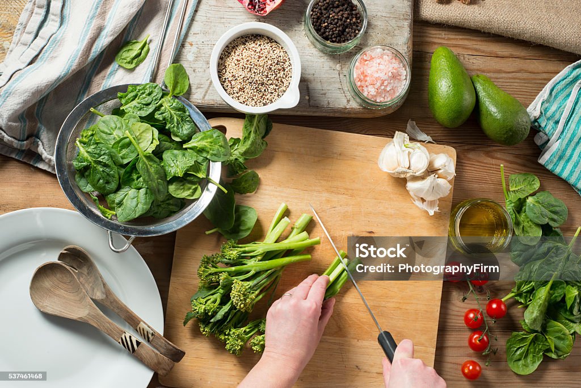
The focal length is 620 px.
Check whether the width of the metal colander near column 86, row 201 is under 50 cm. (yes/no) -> yes
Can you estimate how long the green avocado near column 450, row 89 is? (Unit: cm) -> 11.2
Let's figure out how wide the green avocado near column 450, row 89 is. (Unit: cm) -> 6.2
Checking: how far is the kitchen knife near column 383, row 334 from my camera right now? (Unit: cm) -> 82.3
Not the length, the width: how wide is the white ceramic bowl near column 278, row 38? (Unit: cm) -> 11.8
